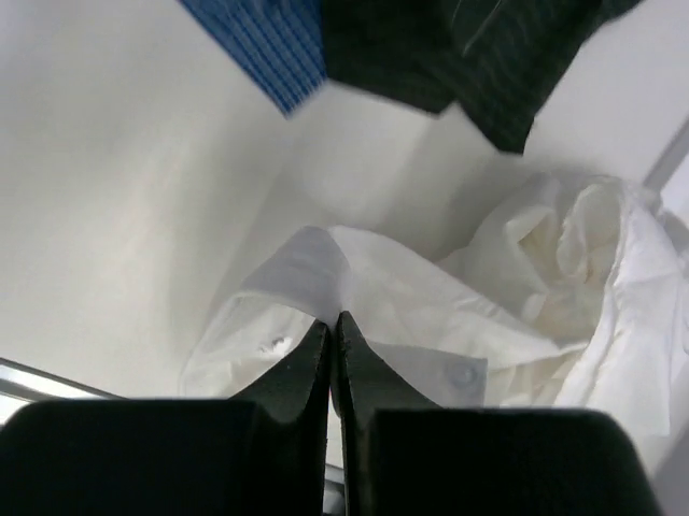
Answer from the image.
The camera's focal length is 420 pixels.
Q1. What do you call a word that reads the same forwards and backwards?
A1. A palindrome

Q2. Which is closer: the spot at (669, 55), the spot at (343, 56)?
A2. spot at (343, 56)

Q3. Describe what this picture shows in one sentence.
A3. A black gripper reaches over a pale surface toward crumpled white cloth, with blue and dark patterned fabric at the top.

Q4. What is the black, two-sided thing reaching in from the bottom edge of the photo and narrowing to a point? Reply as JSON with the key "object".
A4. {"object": "gripper"}

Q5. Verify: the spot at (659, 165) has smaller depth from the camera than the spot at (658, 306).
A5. No.

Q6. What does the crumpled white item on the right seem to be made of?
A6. It seems to be made of fabric.

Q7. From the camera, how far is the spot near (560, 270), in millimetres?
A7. 272

